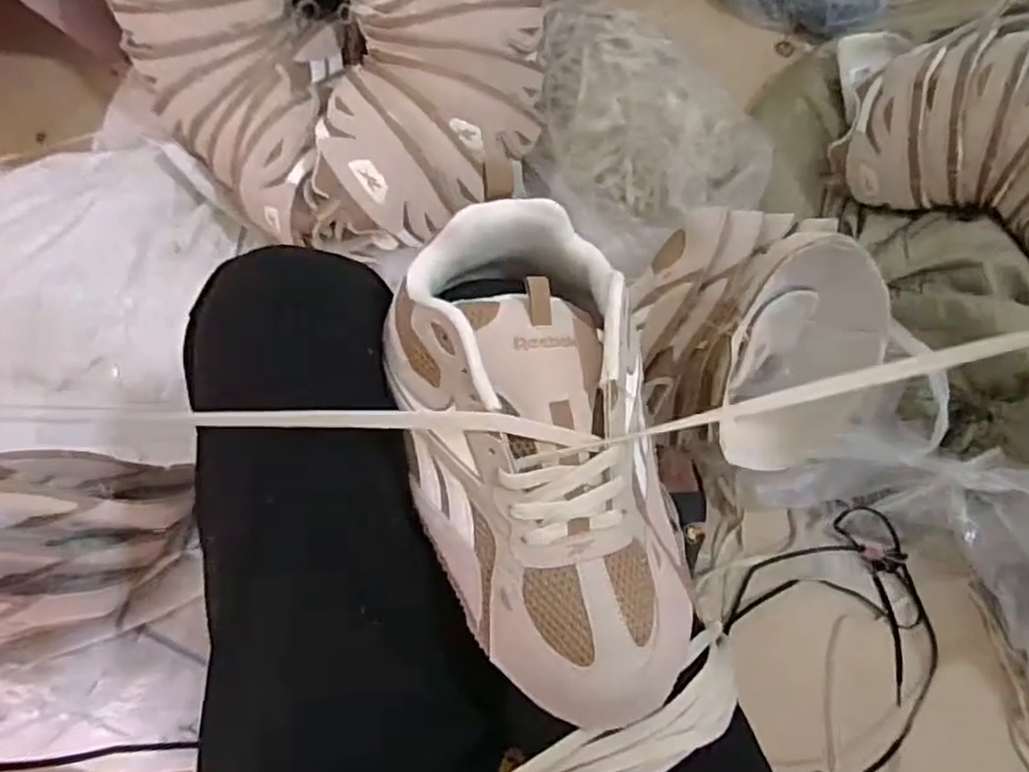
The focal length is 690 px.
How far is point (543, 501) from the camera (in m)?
0.298
